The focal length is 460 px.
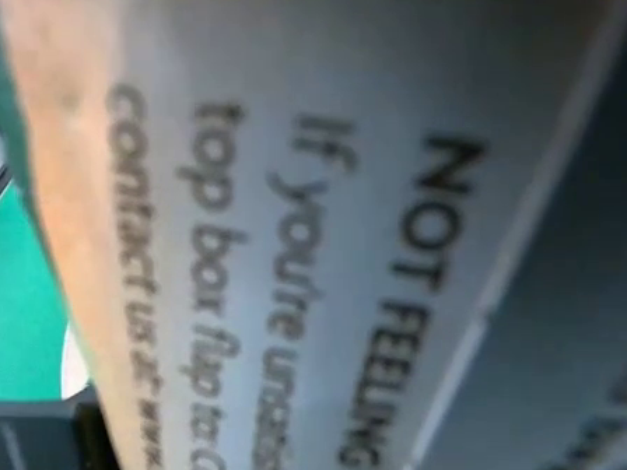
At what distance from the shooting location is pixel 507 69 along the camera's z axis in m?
0.039

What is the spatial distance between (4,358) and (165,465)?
1.190 feet

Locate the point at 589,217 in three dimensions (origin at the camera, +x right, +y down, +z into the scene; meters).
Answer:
(0.024, -0.002, 0.042)

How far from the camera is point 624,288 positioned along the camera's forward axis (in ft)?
0.144

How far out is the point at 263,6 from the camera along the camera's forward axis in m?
0.038

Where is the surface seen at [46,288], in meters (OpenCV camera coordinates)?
(-0.235, 0.047, 0.374)

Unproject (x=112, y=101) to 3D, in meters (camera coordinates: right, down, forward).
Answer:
(-0.019, -0.013, 0.042)

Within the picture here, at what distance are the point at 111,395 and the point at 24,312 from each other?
37.8 cm

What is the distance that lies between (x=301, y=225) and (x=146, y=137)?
1.8 cm

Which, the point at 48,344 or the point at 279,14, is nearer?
the point at 279,14

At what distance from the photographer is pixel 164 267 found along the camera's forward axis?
0.158 feet

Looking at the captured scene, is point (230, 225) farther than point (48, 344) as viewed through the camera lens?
No

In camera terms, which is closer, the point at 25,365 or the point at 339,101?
the point at 339,101

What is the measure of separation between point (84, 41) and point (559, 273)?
0.161 ft

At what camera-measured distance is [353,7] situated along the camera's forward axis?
0.037m

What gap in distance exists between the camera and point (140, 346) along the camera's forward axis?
0.171 ft

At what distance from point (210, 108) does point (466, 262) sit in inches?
1.11

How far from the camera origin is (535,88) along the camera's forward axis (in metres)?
0.039

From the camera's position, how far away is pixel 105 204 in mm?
46

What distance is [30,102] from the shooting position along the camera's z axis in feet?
0.142
